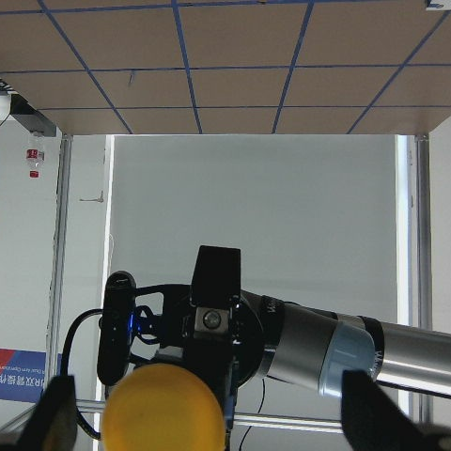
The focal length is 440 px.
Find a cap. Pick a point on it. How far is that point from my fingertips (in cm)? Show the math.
Where the fingertips would meet: at (205, 382), depth ≈ 16.0 cm
Cap: at (163, 412), depth ≈ 17.0 cm
Forward = object depth − fingertip depth = 17.0 − 16.0 = 1.0 cm
Right of the fingertips ≈ -1.6 cm
Down from the fingertips ≈ 1.5 cm
Straight-line distance = √(forward² + right² + down²) = √(1.0² + (-1.6)² + 1.5²) = 2.4 cm
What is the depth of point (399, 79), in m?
1.021
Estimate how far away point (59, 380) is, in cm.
14.1
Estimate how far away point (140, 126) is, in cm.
142.6
